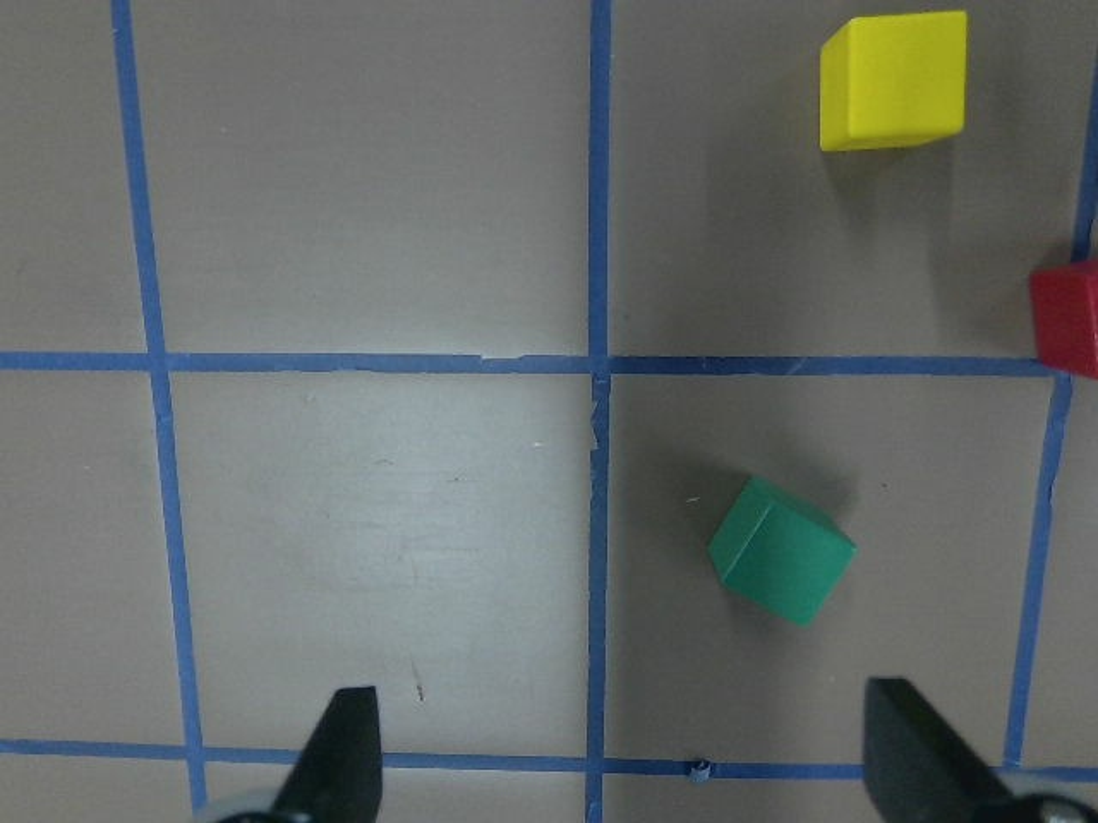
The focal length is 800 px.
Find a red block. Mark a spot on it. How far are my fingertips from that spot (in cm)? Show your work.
Where the fingertips would meet: pixel (615, 699), depth ≈ 16.0 cm
Red block: pixel (1061, 292), depth ≈ 37.9 cm
Ahead = object depth − fingertip depth = 37.9 − 16.0 = 21.9 cm
Right of the fingertips ≈ 23.0 cm
Down from the fingertips ≈ -11.6 cm
Straight-line distance = √(ahead² + right² + down²) = √(21.9² + 23.0² + (-11.6)²) = 33.8 cm
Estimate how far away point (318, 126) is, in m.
0.40
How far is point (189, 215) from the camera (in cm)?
41.4
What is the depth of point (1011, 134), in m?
0.39
